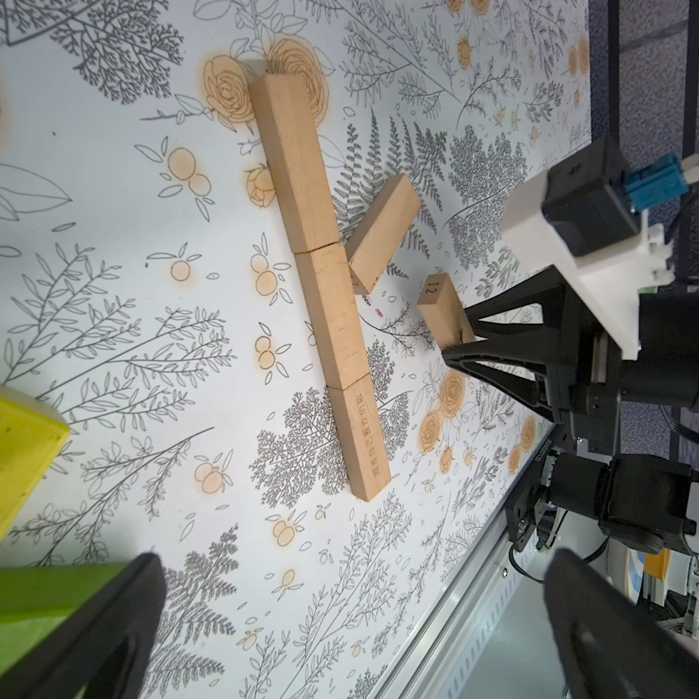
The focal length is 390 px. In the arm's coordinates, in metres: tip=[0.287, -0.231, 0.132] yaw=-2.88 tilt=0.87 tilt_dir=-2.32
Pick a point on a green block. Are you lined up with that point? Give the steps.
Green block: at (18, 603)
Going straight down, the gripper lands at: (170, 460)
Gap right in the picture: about -0.054 m
Gap up in the picture: about -0.025 m
Picture right, in the arm's axes = (cos(yaw), sin(yaw)) = (cos(-2.88), sin(-2.88)) = (-0.966, -0.259)
Picture up, in the arm's axes = (-sin(yaw), cos(yaw)) = (0.259, -0.966)
Move = gap right * picture right + gap up * picture up = -0.054 * (-0.966, -0.259) + (-0.025) * (0.259, -0.966) = (0.046, 0.038) m
Goal = tip + move = (0.287, -0.231) + (0.046, 0.038) = (0.333, -0.193) m
Distance to move = sqrt(0.046^2 + 0.038^2) = 0.060 m
Lined up (within 0.02 m)? 0.060 >= 0.02, so no
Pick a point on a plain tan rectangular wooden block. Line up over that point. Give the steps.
Plain tan rectangular wooden block: at (376, 239)
Going straight down, the gripper lands at: (170, 460)
Gap right in the picture: about 0.114 m
Gap up in the picture: about 0.104 m
Picture right, in the arm's axes = (cos(yaw), sin(yaw)) = (cos(-2.88), sin(-2.88)) = (-0.966, -0.259)
Picture up, in the arm's axes = (-sin(yaw), cos(yaw)) = (0.259, -0.966)
Move = gap right * picture right + gap up * picture up = 0.114 * (-0.966, -0.259) + 0.104 * (0.259, -0.966) = (-0.083, -0.130) m
Goal = tip + move = (0.287, -0.231) + (-0.083, -0.130) = (0.204, -0.361) m
Distance to move = sqrt((-0.083)^2 + (-0.130)^2) = 0.154 m
Already lined up (within 0.02 m)? 0.154 >= 0.02, so no
